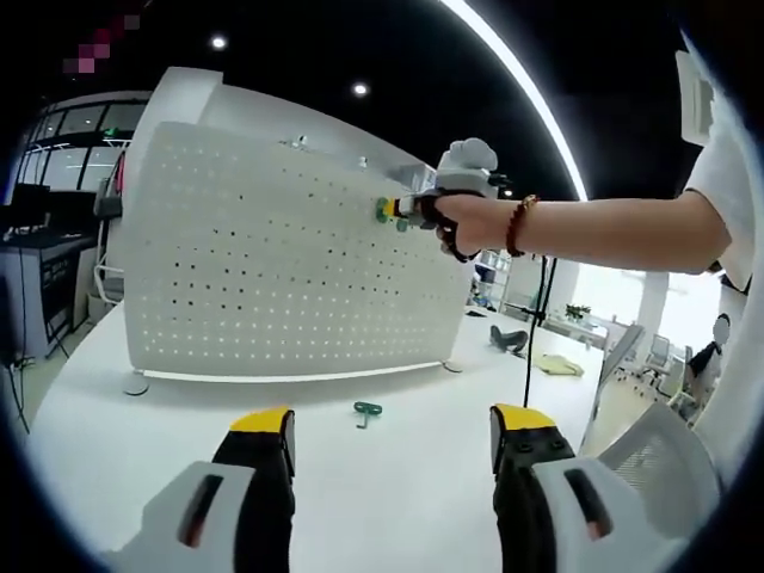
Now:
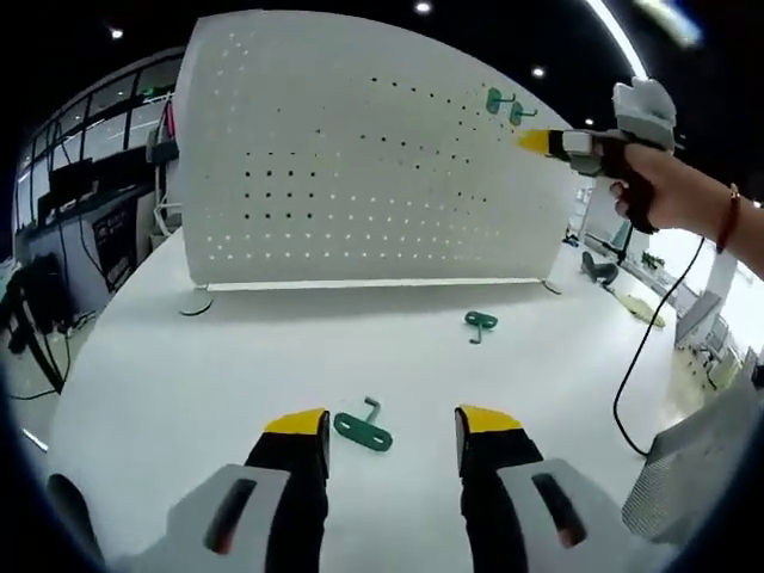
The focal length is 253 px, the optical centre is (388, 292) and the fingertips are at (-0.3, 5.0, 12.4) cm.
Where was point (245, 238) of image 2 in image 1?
[175, 329]
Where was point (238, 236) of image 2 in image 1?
[170, 328]
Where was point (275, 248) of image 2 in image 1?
[199, 340]
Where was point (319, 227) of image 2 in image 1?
[233, 323]
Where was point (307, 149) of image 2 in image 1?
[225, 251]
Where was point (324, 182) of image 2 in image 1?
[238, 278]
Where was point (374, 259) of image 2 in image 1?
[278, 355]
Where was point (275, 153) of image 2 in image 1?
[200, 249]
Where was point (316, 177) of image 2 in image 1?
[232, 273]
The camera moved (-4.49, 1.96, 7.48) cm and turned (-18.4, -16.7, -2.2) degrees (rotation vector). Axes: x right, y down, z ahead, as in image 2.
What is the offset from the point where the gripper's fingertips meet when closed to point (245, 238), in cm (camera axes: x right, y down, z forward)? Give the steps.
In image 1: (175, 329)
Lens distortion: too large to triangulate
Depth by eye ≈ 26.7 cm
Right of the camera ≈ -17.4 cm
Down from the camera ≈ -6.6 cm
Offset = (right, down, depth) - fingertips = (-17.4, -6.6, 26.7) - (-0.3, 5.0, 12.4) = (-17.1, -11.6, 14.3) cm
Between the fingers? no
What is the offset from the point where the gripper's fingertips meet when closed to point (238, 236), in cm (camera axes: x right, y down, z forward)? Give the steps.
In image 1: (170, 328)
Lens distortion: too large to triangulate
Depth by eye ≈ 26.3 cm
Right of the camera ≈ -18.3 cm
Down from the camera ≈ -6.7 cm
Offset = (right, down, depth) - fingertips = (-18.3, -6.7, 26.3) - (-0.3, 5.0, 12.4) = (-18.0, -11.7, 13.9) cm
Between the fingers? no
